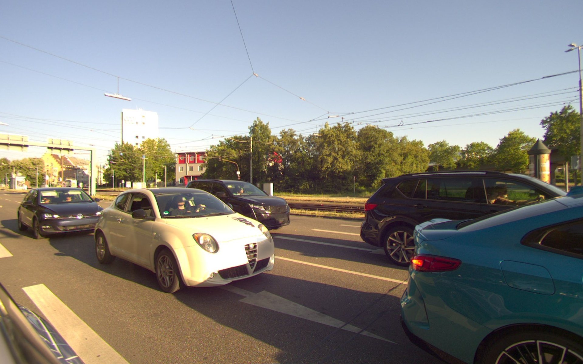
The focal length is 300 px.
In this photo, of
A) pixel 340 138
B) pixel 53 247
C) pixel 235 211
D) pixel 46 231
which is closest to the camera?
pixel 235 211

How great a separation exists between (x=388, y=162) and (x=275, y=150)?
19.1m

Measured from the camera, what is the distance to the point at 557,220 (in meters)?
1.82

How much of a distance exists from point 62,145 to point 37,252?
36457 mm

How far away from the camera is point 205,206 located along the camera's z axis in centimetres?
622

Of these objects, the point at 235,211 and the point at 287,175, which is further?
the point at 287,175

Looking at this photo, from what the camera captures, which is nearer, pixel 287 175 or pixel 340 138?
pixel 340 138

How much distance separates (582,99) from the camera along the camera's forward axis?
2837 centimetres

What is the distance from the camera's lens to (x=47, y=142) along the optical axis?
35.0m

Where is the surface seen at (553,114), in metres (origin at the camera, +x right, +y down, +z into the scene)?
(52.04, -12.59, 59.22)

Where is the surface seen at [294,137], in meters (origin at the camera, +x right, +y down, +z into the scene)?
(1.46, -7.95, 57.00)

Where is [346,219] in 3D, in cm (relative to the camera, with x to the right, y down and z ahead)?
(253, 161, 1297)

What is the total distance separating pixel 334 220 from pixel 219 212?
8.38 m

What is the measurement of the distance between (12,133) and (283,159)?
3771 centimetres

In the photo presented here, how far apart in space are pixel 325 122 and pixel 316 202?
89.1ft

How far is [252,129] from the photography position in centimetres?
6311

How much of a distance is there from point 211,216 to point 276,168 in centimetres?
5541

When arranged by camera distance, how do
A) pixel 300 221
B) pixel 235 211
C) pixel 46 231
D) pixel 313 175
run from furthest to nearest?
1. pixel 313 175
2. pixel 300 221
3. pixel 46 231
4. pixel 235 211

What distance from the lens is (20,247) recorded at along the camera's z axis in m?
7.43

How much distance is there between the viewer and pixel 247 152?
64558mm

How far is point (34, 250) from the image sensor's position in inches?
280

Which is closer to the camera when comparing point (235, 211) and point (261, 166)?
point (235, 211)

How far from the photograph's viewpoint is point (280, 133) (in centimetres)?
5725
